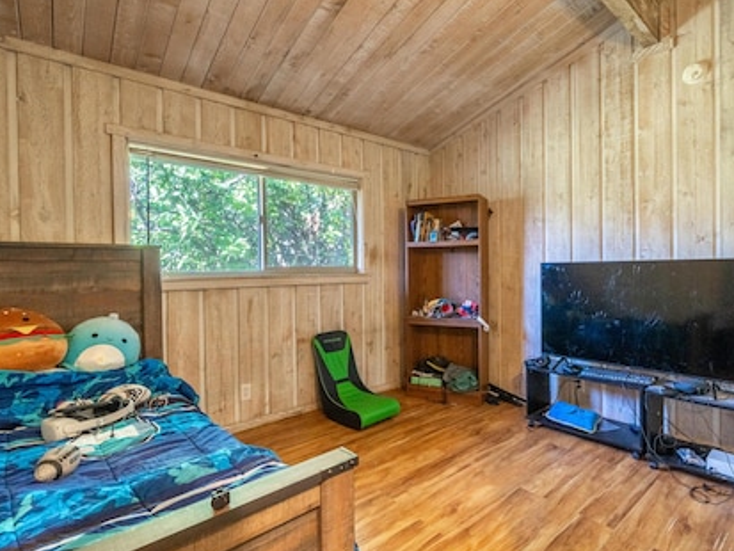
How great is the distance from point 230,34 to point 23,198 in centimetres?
139

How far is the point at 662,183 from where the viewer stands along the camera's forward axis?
261cm

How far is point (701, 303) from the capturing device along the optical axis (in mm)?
2228

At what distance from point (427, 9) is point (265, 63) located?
3.42 feet

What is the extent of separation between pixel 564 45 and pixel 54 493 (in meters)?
3.60

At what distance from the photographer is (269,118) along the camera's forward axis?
10.6 ft

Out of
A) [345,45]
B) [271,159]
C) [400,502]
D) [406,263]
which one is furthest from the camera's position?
[406,263]

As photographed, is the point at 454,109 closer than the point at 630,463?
No

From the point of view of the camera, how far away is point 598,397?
3020 mm

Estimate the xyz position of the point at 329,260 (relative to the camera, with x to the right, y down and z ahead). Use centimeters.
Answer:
(-28, -13, 369)

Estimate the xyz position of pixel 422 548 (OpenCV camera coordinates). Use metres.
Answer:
(0.24, 1.13, 1.78)

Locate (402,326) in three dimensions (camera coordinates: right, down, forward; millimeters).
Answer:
(371, 477, 4050)

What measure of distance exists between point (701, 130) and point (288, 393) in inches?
132

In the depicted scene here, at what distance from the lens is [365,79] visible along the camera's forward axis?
3061 mm

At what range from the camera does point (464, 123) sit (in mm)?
3816

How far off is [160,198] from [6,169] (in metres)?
0.72

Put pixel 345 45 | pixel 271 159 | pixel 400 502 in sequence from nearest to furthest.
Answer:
pixel 400 502 < pixel 345 45 < pixel 271 159

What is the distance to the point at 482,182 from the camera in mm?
3736

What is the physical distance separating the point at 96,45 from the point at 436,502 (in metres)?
2.98

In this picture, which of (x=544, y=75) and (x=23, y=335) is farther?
(x=544, y=75)

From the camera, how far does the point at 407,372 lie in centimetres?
387

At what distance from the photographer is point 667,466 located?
2255 millimetres

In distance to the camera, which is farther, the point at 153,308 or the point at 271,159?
the point at 271,159
